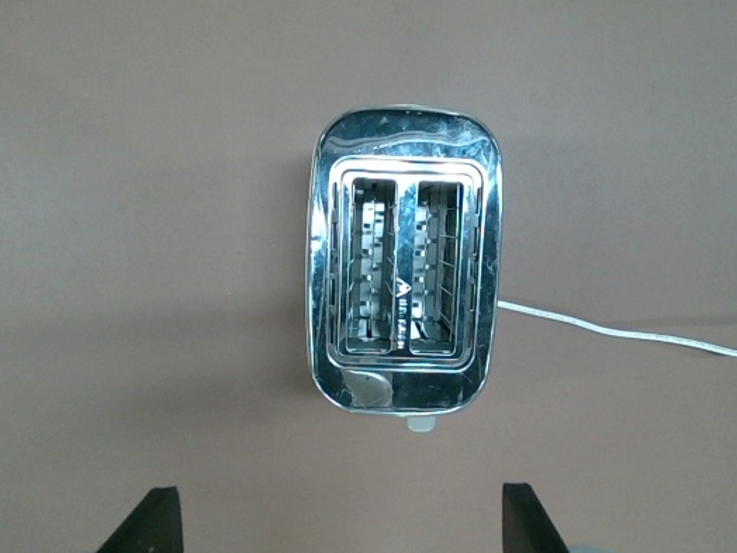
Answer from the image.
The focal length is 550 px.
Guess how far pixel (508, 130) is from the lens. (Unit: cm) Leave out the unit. 59.6
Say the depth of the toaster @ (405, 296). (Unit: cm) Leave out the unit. 44.4
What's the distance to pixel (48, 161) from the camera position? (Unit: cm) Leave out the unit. 59.8
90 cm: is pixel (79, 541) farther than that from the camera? No
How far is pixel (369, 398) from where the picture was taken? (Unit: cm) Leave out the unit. 44.7
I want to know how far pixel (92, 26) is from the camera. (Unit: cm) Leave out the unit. 58.5
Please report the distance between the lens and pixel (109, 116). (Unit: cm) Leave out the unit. 59.4
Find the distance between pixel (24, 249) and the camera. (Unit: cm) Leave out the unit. 60.8
